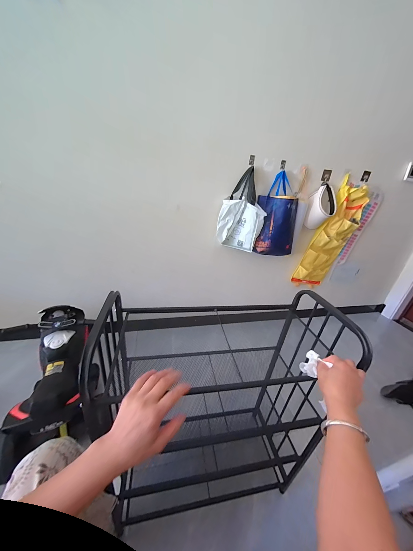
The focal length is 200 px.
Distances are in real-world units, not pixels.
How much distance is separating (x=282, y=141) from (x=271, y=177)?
20.3cm

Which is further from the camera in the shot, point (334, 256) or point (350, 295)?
point (350, 295)

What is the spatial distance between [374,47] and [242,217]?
110.0 centimetres

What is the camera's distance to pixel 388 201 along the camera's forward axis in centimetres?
149.9

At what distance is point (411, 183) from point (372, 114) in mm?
656

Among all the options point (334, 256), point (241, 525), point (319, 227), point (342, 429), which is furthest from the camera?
point (334, 256)

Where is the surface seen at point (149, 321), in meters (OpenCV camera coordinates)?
(-0.405, 0.328, 1.382)

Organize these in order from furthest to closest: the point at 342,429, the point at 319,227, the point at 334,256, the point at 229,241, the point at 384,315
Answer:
the point at 384,315 → the point at 334,256 → the point at 319,227 → the point at 229,241 → the point at 342,429

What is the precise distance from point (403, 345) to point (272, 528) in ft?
5.726

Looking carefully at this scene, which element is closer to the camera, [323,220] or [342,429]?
[342,429]

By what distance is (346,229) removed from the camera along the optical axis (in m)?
1.389

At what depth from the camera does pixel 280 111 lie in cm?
109.4

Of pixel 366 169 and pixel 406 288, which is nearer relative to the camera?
pixel 366 169

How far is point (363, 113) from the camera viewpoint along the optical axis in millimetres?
1182

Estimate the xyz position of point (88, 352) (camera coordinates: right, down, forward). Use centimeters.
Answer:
(-19.6, 12.8, 32.5)

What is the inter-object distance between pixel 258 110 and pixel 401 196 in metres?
1.326

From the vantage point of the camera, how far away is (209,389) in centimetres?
37.6

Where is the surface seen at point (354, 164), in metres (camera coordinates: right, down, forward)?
(0.979, -0.736, 1.292)

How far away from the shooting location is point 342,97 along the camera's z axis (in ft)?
3.631

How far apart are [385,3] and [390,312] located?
2307 millimetres

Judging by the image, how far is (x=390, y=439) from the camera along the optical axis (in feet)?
3.184

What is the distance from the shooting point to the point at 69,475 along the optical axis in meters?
0.271

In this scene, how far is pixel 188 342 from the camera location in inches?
58.98
